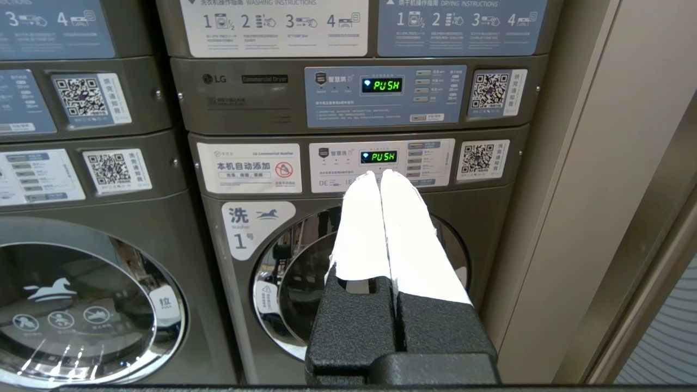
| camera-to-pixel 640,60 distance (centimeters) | 61.8 |
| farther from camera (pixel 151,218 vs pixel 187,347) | pixel 187,347 |
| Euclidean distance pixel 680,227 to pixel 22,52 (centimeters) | 122.6 |
